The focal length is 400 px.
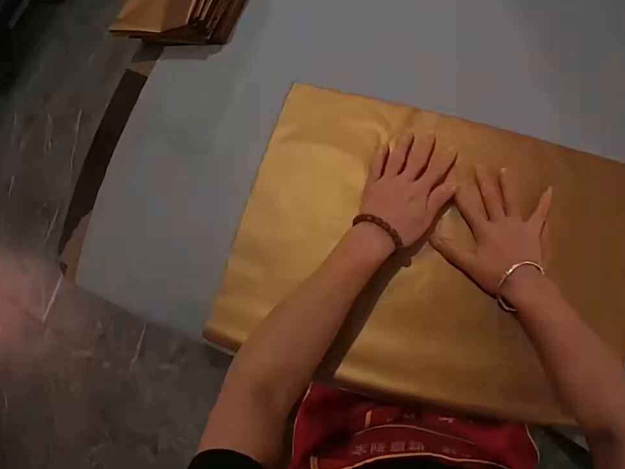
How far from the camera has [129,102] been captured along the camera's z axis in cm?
58.3

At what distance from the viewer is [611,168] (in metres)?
0.397

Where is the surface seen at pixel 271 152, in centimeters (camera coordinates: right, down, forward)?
(-5.4, -10.1, 49.6)

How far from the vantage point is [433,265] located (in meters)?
0.432

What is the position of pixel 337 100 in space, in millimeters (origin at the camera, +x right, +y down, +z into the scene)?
(29, -172, 492)

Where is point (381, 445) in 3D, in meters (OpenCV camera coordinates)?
(0.070, 0.264, 0.439)

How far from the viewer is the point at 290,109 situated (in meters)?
0.506

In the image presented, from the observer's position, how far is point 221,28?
54.2 cm

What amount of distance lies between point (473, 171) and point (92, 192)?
0.554m

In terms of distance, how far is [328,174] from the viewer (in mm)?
469

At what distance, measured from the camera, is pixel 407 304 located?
0.432 m

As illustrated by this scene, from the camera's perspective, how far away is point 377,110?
476 millimetres

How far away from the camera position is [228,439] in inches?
11.48
